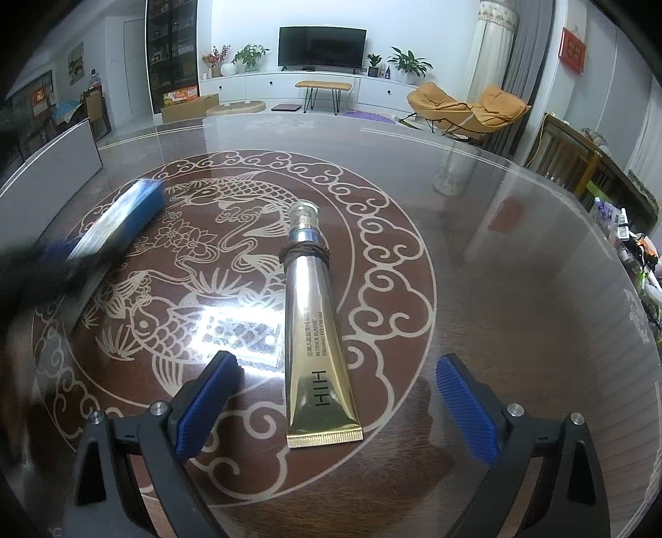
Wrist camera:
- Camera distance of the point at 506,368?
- It's 119 mm away.
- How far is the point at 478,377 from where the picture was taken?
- 116 mm.
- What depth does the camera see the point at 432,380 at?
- I'd estimate 115 mm.
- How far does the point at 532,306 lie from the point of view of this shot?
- I'd estimate 150 mm.
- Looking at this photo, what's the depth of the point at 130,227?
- Maybe 144 mm.
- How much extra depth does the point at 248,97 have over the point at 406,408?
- By about 2009 mm.
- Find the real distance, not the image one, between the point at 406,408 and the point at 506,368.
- I get 69 mm.
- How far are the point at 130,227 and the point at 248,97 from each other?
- About 2906 mm apart.
